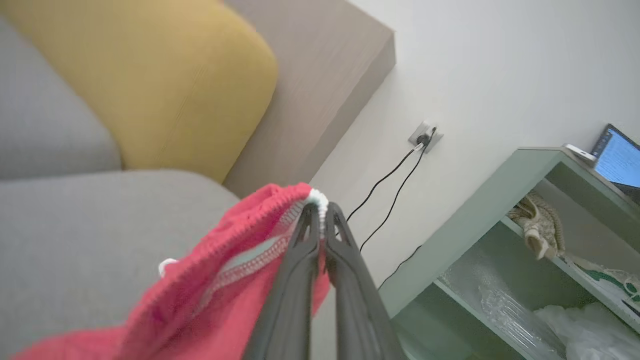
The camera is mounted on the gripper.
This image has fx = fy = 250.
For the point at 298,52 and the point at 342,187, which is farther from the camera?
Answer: the point at 342,187
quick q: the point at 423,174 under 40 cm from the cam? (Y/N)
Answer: N
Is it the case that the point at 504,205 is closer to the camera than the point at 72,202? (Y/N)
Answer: N
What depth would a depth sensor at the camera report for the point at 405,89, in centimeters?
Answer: 86.9 cm
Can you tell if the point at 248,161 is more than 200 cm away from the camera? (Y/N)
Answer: N
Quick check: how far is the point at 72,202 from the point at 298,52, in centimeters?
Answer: 62.1 cm
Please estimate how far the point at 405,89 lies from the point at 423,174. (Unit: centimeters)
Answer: 31.5 cm
